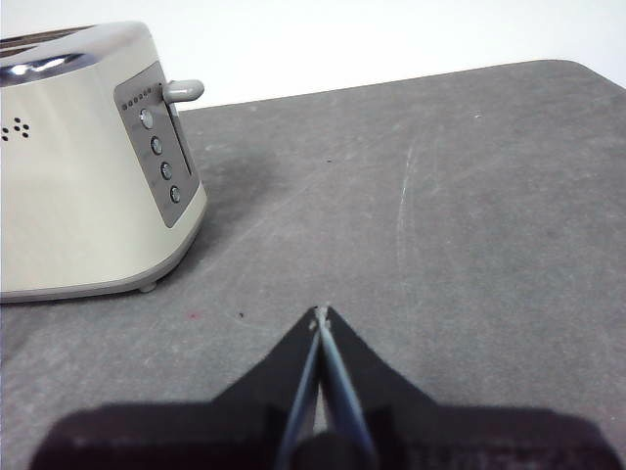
how far sideways is the grey lever from the tool tip
(Unit: mm) Format: JSON Positive means right. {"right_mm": -110}
Please report the distance between the fingertips and the toaster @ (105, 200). (Unit: mm) Format: JSON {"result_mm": 241}
In the direction the gripper is pointing, how far off is the grey lever in mm? Format: JSON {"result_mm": 256}
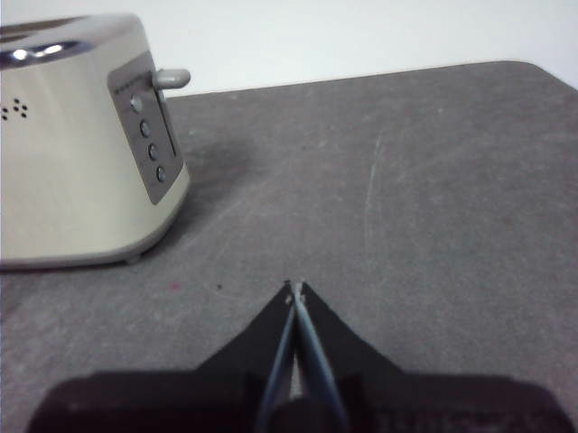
how far sideways is the grey lever from the tool tip
(Unit: mm) Format: JSON Positive means right. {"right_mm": -108}
Please report the distance between the fingertips and the toaster. (Unit: mm) Format: JSON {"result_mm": 241}
In the direction the gripper is pointing, how far off is the grey lever in mm? Format: JSON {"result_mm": 256}
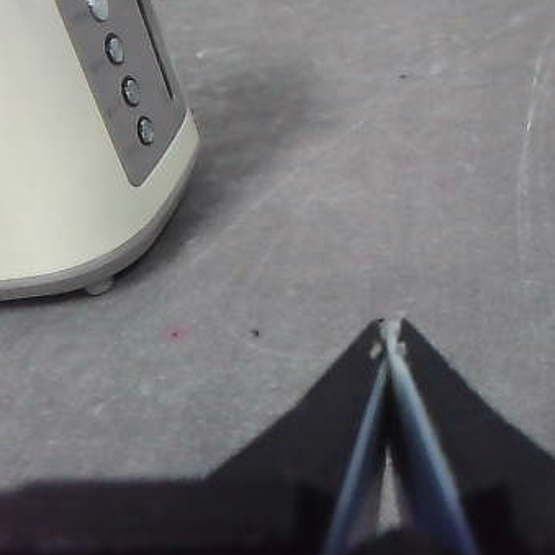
how far sideways is the toaster from the tool tip
(Unit: mm) Format: JSON Positive means right. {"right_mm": -148}
In the direction the gripper is pointing, how far off is the toaster in mm? Format: JSON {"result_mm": 189}
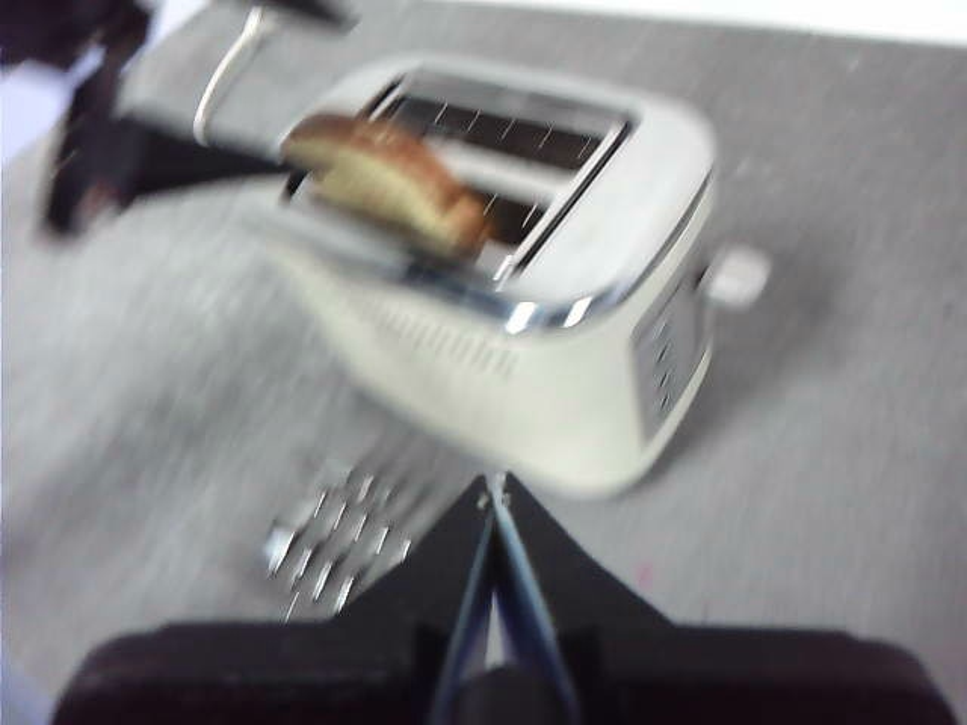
how far sideways is the bread from the tool tip
(Unit: mm) Format: JSON Use signs: + is right. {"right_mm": -56}
In the direction the gripper is pointing, how far off is the bread in mm? Format: JSON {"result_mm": 220}
